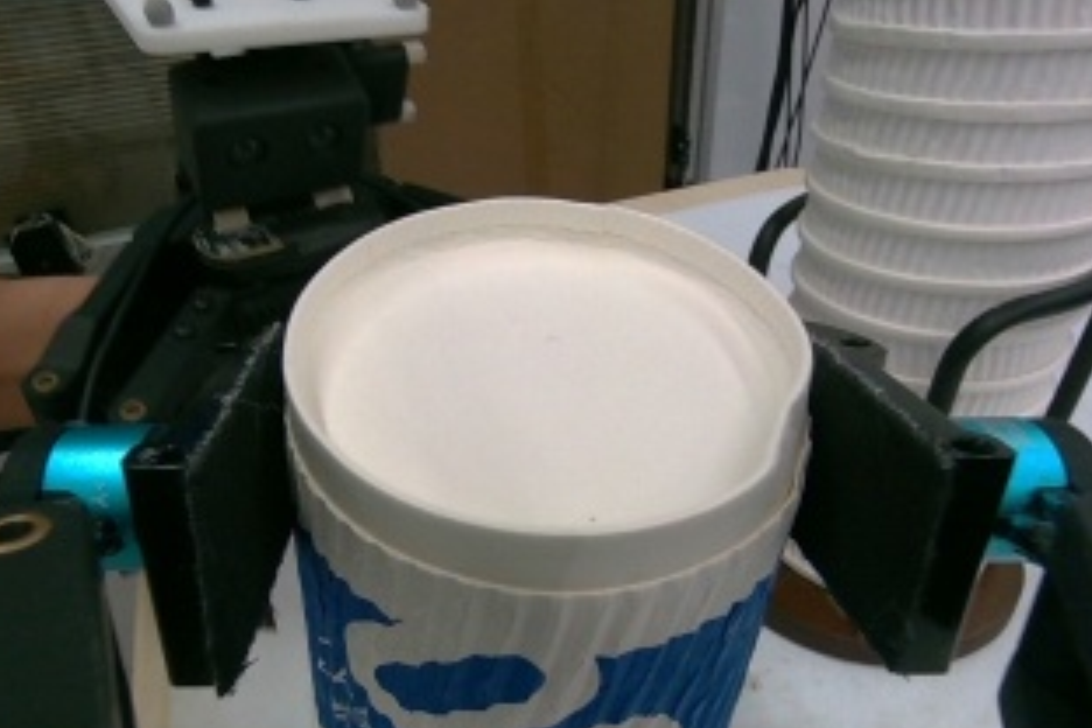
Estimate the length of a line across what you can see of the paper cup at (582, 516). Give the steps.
Actual span: about 5.3 cm
Edges: (302, 516), (789, 516)
Apparent span = 789 - 302 = 487 px
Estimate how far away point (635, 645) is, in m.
0.079
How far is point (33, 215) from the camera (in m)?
2.301
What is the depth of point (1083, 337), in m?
0.217
